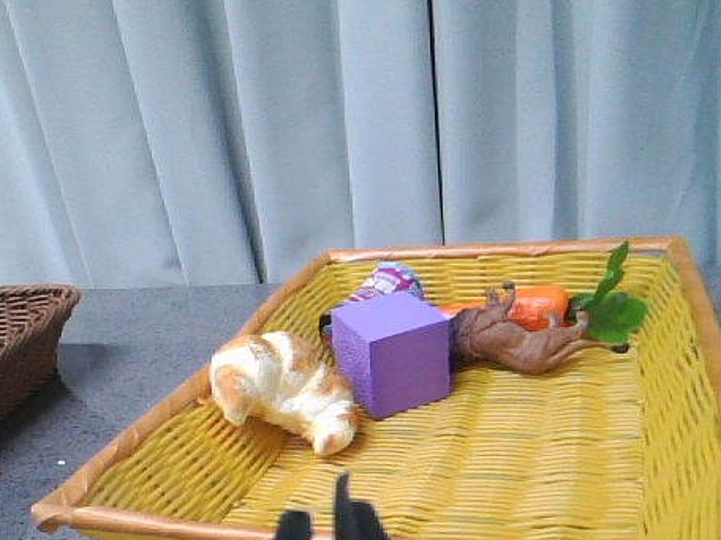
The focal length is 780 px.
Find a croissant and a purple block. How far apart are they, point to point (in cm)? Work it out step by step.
Croissant: pixel (272, 376), depth: about 46.6 cm
Purple block: pixel (391, 340), depth: about 49.1 cm
Difference across the image: about 7.7 cm
Depth difference = 49.1 - 46.6 = 2.5 cm
Distance = sqrt(difference across the image^2 + depth difference^2) = sqrt(7.7^2 + 2.5^2) = 8.1 cm
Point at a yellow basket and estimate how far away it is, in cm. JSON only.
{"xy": [588, 495], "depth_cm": 40.9}
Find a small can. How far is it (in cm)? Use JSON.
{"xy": [391, 277], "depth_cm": 58.3}
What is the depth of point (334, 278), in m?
0.634
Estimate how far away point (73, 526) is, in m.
0.332
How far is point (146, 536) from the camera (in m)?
0.323
